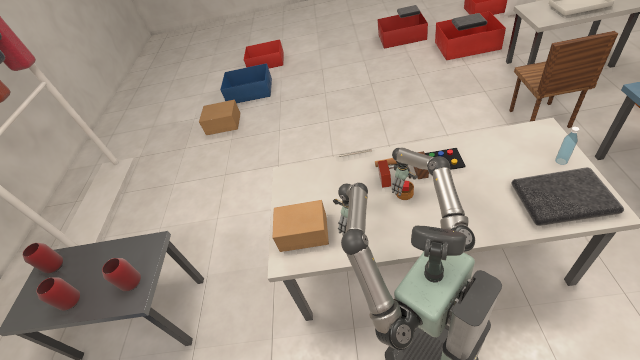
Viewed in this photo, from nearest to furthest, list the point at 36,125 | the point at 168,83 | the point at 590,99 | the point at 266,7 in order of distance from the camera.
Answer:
the point at 590,99 → the point at 36,125 → the point at 168,83 → the point at 266,7

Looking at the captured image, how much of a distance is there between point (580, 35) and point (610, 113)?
1.546 metres

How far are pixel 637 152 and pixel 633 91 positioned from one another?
805mm

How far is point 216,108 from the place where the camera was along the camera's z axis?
4.366m

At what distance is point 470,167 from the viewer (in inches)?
88.49

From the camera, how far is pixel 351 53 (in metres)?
5.091

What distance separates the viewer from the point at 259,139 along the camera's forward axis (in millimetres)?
4137

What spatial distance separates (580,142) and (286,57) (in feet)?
12.979

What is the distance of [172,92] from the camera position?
17.479 ft

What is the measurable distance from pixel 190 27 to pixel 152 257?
6.055 meters

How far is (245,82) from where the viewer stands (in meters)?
5.044

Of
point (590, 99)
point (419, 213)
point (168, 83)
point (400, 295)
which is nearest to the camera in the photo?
point (400, 295)

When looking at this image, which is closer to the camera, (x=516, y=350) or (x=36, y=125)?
(x=516, y=350)

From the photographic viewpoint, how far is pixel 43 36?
14.589ft

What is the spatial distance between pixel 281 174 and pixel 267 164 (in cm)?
131.6

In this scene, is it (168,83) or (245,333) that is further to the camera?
(168,83)

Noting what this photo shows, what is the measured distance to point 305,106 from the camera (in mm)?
4413

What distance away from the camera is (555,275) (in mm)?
2454

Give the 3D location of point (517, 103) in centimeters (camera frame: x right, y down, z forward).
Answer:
(210.2, -81.4, 371.0)

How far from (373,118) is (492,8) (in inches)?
107.69

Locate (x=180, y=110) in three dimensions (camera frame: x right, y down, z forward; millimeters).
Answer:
(-1971, -982, 4926)

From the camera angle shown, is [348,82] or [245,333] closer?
[245,333]

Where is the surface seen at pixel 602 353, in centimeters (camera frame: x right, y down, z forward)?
(170.1, 104.5, 209.9)
